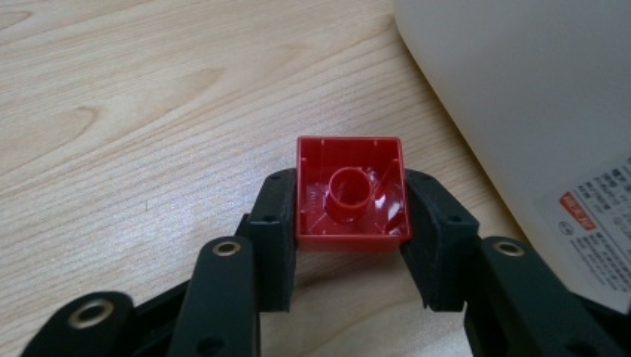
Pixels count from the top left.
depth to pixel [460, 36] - 9.7 centimeters
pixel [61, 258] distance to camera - 10.4 centimeters
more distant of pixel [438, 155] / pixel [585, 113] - pixel [438, 155]
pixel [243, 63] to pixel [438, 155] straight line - 8.8 centimeters
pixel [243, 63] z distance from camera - 13.7 centimeters
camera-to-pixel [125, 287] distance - 10.1 centimeters
